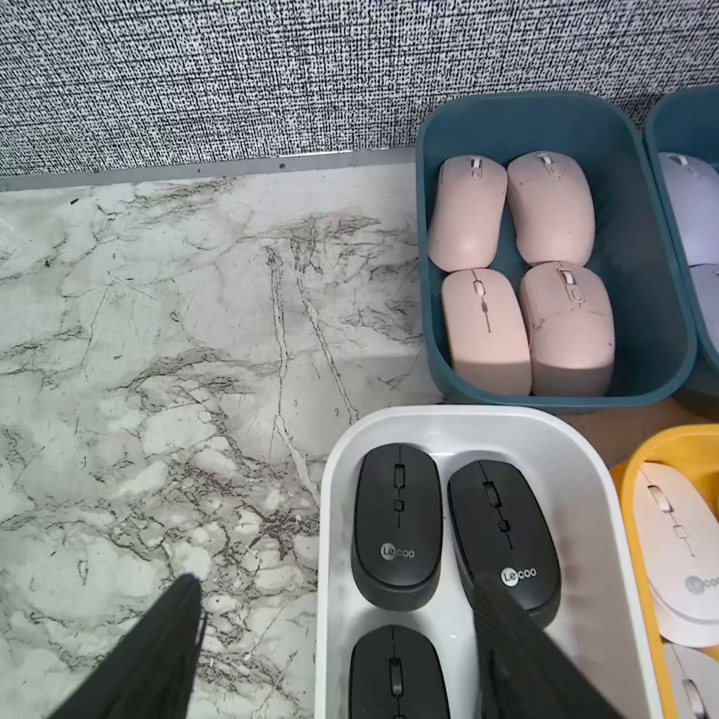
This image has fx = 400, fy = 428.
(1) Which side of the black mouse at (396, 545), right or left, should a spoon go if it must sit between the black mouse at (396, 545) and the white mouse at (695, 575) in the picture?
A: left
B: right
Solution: B
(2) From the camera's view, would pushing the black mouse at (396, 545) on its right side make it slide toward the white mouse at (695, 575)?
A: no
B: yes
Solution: A
